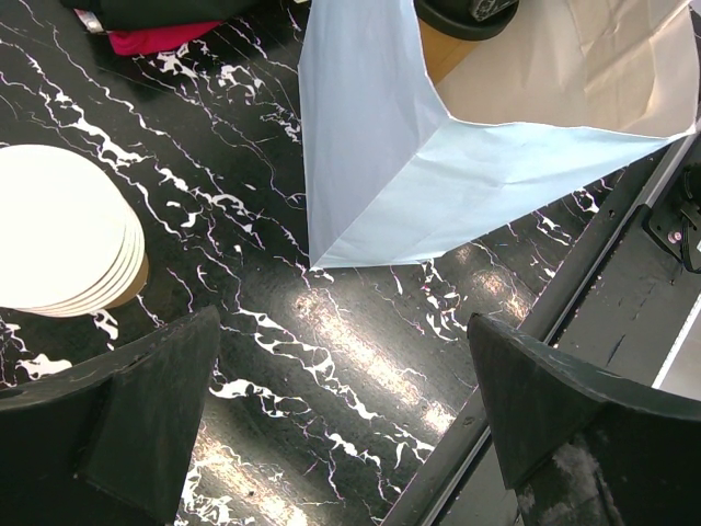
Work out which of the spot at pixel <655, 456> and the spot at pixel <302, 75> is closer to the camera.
spot at pixel <655, 456>

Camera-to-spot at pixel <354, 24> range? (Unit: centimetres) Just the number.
21.6

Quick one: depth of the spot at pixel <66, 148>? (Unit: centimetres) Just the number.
36.2

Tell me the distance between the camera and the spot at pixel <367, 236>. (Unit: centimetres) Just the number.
28.6

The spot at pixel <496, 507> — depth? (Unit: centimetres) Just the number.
39.8

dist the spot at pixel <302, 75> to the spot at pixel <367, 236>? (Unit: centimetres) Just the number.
20.5

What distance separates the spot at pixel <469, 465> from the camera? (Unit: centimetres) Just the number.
40.5

